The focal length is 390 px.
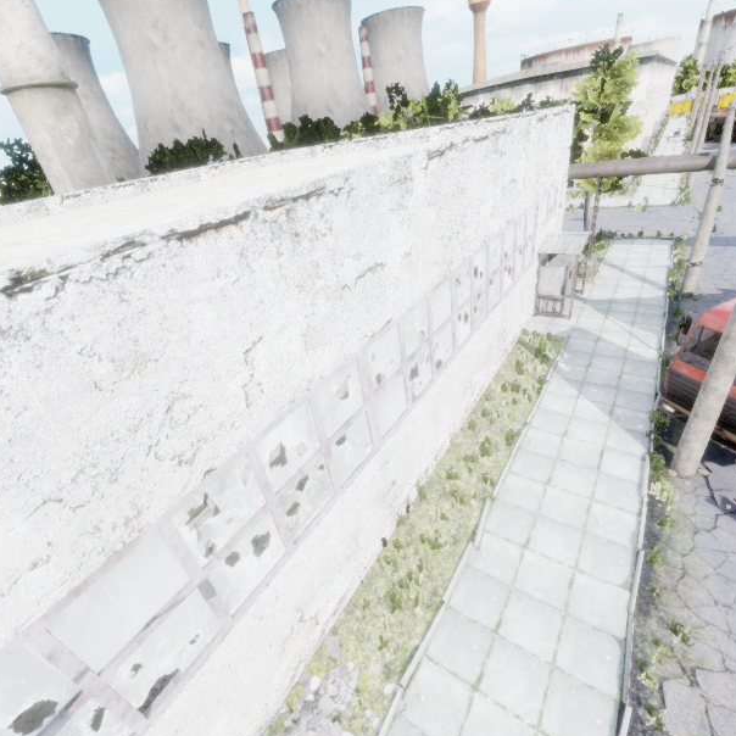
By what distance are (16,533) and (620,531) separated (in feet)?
34.4

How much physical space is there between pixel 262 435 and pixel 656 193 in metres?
41.5

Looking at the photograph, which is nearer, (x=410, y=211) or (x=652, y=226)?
(x=410, y=211)

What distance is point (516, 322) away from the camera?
51.2 feet

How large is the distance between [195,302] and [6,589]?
2949 mm

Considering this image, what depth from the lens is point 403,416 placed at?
8.95 meters

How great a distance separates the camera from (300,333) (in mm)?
5566

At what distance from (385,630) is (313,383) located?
5350mm

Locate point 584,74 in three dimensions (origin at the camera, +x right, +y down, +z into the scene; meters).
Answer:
(18.31, -24.86, 32.86)

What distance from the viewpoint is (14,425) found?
10.1ft

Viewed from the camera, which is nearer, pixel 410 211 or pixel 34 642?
pixel 34 642

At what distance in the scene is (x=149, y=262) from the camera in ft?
12.1

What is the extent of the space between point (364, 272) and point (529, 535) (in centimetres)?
708

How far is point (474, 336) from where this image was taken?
11.8 metres

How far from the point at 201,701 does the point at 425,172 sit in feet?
30.6

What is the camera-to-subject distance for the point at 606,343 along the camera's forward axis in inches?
601

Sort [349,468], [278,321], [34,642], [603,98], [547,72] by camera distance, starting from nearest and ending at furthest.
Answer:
[34,642]
[278,321]
[349,468]
[603,98]
[547,72]

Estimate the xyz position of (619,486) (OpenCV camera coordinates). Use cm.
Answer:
(624, 293, 980)

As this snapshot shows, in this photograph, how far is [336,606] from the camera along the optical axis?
8012 mm

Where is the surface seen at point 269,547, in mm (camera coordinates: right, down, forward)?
(-1698, 3100, 6774)

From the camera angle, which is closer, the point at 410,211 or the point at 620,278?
the point at 410,211

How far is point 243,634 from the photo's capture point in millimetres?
5821

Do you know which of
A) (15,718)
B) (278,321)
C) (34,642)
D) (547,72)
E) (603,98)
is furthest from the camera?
(547,72)
